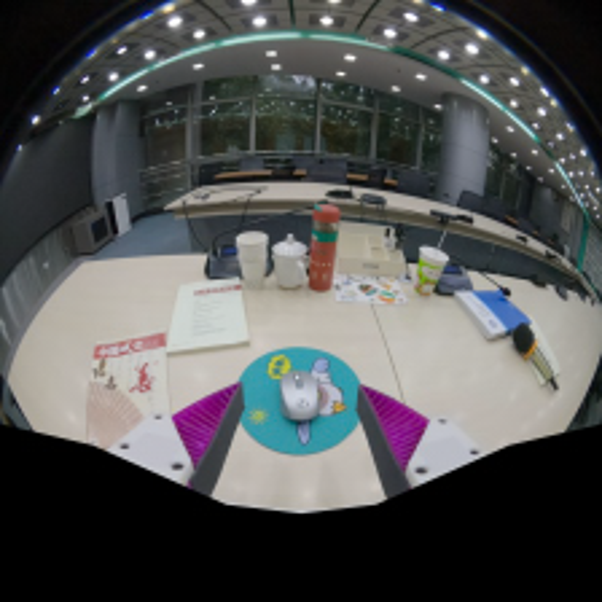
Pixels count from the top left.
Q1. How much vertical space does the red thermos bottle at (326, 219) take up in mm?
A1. 218 millimetres.

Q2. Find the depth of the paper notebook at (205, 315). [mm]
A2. 520 millimetres.

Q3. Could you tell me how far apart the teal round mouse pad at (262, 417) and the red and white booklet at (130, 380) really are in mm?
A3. 279 millimetres.

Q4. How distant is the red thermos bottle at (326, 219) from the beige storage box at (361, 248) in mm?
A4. 242 millimetres.

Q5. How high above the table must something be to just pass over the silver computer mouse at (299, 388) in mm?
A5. 37 millimetres.

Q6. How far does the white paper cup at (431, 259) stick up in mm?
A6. 134 millimetres.

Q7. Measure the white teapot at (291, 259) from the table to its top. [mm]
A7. 121 millimetres.

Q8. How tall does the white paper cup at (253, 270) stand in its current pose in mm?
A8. 81 millimetres.

